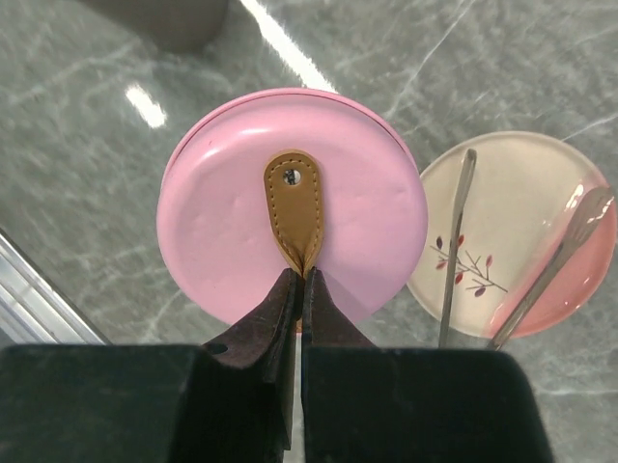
What is the direct line distance between the spot at (x=379, y=344) and the spot at (x=78, y=205) (cm)?
37.1 centimeters.

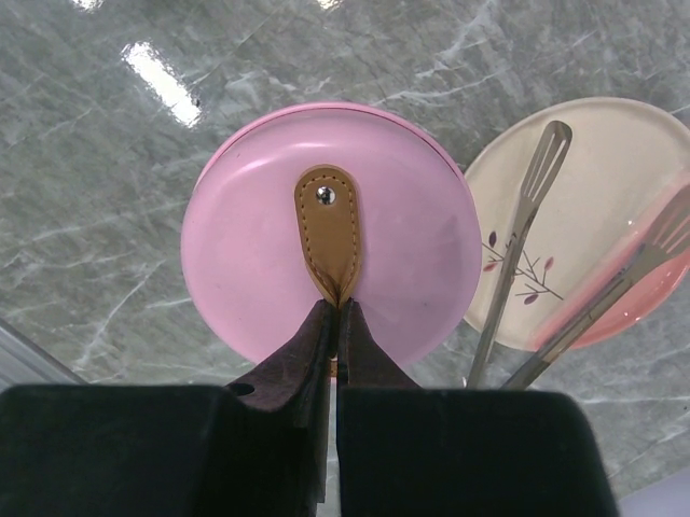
What is the direct line distance between the spot at (x=400, y=149) and the spot at (x=633, y=277) (cm)?
29.0 centimeters.

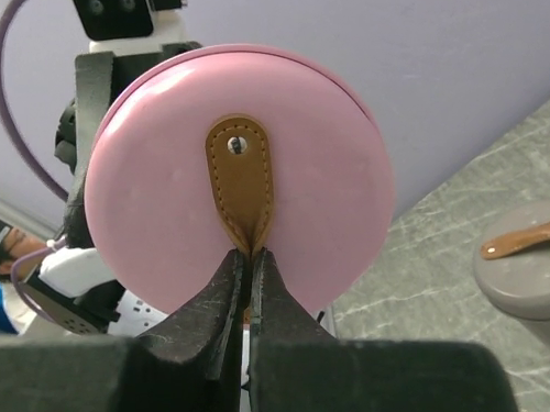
What is the direct line distance between the spot at (x=275, y=143) and the spot at (x=28, y=287) (cm)?
46.7 centimeters.

